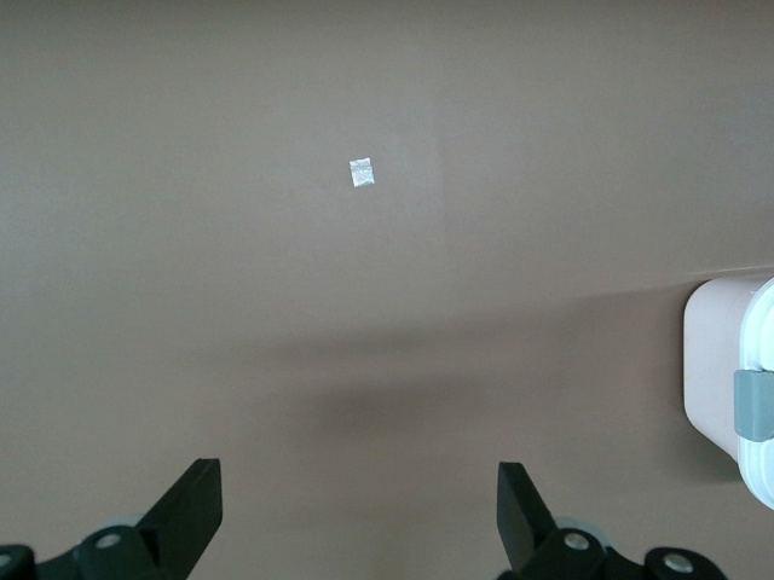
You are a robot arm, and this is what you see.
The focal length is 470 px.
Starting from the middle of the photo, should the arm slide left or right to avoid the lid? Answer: left
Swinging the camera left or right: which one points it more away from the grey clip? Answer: left
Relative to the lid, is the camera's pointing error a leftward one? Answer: yes
